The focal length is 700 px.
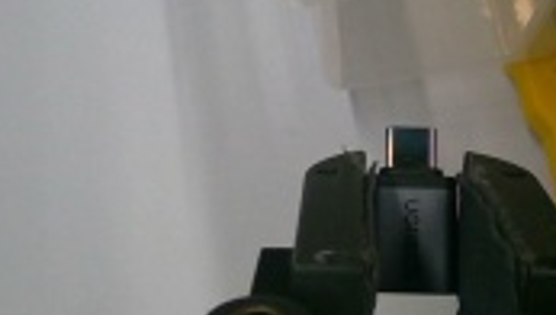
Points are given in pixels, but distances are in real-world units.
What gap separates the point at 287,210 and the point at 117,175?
0.215 feet

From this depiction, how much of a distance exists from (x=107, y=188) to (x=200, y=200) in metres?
0.04

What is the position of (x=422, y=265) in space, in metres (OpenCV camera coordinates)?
(0.020, 0.015, 0.096)

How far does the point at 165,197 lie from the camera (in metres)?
0.27

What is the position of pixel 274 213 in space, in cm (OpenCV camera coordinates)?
(0.0, 2.1, 26.3)

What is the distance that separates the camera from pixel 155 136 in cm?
27.3

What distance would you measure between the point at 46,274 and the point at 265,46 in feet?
0.39

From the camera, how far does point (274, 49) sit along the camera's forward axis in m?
0.28

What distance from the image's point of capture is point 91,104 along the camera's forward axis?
278mm

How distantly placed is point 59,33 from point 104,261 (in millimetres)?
94

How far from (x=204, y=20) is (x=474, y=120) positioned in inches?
4.54

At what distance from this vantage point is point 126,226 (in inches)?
10.39

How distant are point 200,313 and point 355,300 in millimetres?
188

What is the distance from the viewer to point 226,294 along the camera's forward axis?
0.838 feet

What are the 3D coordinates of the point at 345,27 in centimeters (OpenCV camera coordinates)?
(2.0, -3.8, 20.3)

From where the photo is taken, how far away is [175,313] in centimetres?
25.4

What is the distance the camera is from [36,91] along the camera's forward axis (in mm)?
280

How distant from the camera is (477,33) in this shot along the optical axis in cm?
21.9
